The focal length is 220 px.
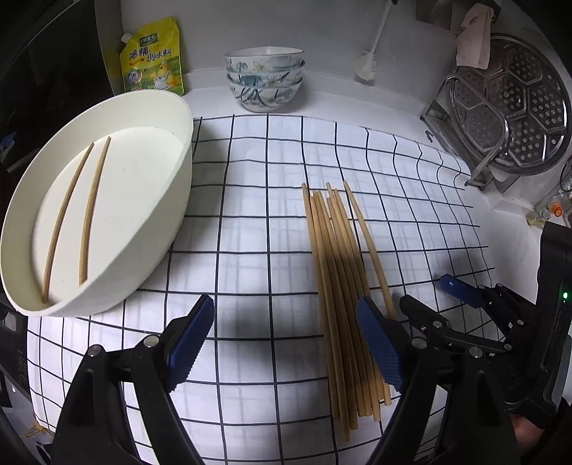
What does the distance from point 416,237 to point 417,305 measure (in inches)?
4.68

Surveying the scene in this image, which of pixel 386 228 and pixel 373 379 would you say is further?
pixel 386 228

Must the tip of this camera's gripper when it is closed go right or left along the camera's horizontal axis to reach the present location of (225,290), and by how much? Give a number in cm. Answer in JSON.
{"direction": "left", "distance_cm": 5.2}

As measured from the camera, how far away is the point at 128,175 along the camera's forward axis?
7.67 inches

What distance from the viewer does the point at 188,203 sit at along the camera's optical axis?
0.214 meters

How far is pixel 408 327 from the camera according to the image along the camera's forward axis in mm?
185

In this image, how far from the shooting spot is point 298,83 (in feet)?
0.867

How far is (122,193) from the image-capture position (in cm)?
18.4

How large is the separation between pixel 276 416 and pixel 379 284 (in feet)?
0.516

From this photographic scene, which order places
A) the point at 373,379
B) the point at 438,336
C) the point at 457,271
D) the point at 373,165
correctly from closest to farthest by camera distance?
the point at 438,336
the point at 373,379
the point at 457,271
the point at 373,165

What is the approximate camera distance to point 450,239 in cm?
24.4

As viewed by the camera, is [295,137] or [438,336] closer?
[438,336]

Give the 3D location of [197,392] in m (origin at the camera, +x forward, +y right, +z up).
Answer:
(0.138, -0.072, -0.125)

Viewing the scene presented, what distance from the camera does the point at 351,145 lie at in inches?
10.89

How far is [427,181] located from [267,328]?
317mm

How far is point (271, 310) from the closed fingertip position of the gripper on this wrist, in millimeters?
57

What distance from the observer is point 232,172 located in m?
0.238

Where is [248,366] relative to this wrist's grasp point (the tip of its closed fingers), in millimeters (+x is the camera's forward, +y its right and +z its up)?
(25, -30, -68)

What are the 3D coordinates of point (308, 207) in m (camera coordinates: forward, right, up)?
(0.228, 0.024, 0.034)

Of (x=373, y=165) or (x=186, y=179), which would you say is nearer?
(x=186, y=179)

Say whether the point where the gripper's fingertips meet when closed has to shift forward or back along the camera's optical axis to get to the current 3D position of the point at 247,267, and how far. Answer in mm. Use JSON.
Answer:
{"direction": "forward", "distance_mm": 64}

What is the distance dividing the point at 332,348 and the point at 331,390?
0.039m

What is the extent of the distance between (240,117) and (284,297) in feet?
0.775

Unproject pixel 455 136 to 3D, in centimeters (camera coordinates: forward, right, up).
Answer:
(36.5, 40.9, 24.9)

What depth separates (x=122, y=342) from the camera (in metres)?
0.143

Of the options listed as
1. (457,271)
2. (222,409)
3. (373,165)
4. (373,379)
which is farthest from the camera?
(373,165)

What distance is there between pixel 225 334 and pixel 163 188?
4.83 inches
